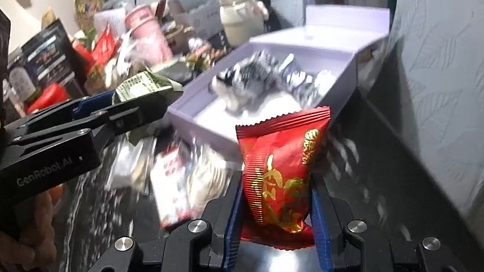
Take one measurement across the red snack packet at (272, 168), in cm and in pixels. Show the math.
Actual span ≈ 5.3 cm
Edges: (259, 226), (285, 114)
Apparent span = √((285 - 259)² + (226 - 114)²) = 115 px
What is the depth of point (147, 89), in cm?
16.8
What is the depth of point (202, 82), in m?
0.417
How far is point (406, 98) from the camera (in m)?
0.523
